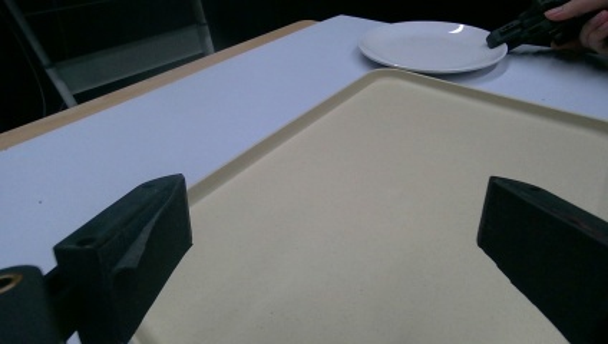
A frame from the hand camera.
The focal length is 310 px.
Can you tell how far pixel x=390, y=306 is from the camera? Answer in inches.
7.1 inches

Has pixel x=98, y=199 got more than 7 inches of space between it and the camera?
yes

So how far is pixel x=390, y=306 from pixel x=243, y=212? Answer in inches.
4.9 inches

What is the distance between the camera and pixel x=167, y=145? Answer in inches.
12.7 inches

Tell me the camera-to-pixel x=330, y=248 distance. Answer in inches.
8.5 inches

